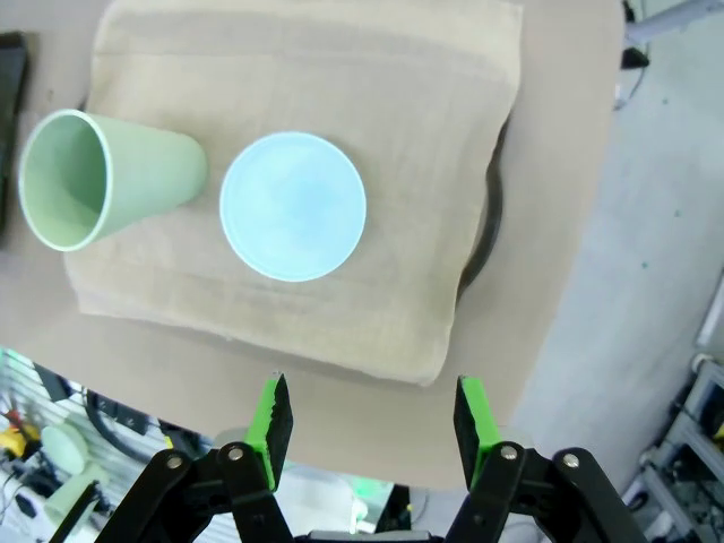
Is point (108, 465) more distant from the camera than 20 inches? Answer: Yes.
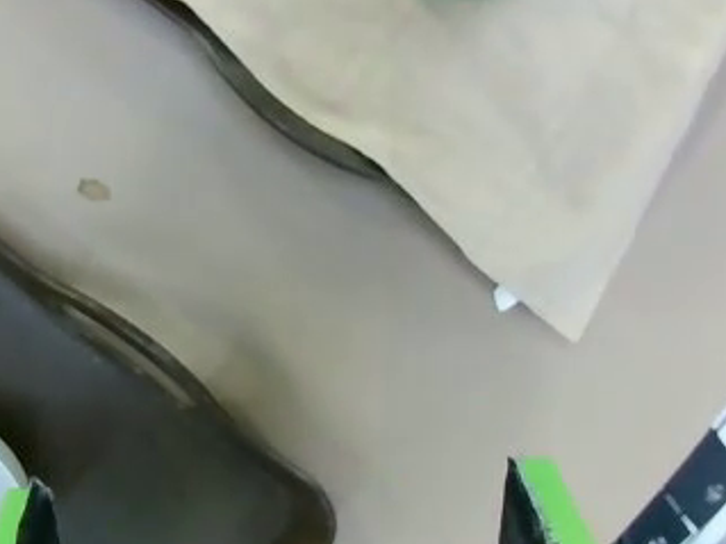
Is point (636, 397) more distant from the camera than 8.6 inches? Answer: Yes.
